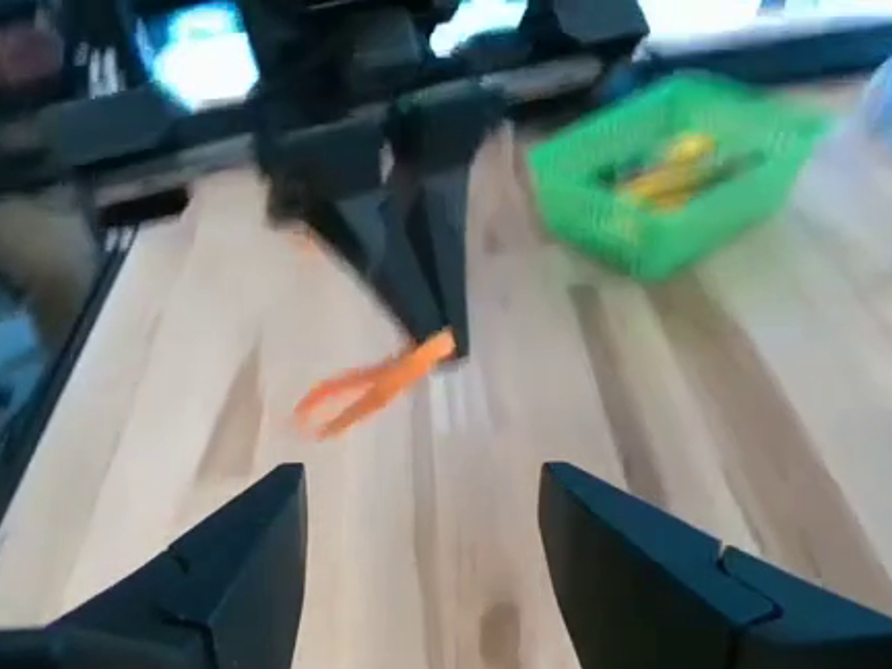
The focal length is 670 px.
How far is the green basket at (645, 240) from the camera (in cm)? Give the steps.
Real size ~ 15.9 cm
Opposite edges: (560, 235), (784, 103)
Size in the image = sqrt((784 - 560)**2 + (235 - 103)**2) = 260 px
Depth = focal length * real size / size in the image = 670 * 15.9 / 260 = 41.0 cm
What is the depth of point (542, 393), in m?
0.357
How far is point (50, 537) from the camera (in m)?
0.337
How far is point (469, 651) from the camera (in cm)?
26.6
